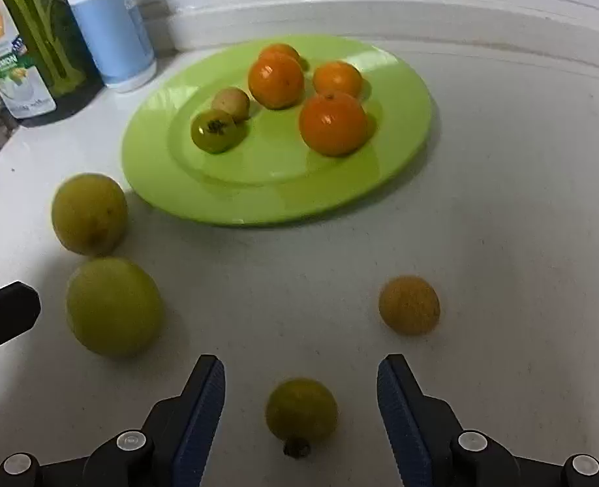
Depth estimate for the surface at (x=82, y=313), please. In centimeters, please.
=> 16.4
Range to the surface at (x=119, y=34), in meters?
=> 0.309
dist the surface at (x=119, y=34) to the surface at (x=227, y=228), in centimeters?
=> 23.6
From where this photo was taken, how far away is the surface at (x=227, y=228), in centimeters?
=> 23.1
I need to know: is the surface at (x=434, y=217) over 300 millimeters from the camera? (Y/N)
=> N
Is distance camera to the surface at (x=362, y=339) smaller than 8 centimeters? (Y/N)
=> N
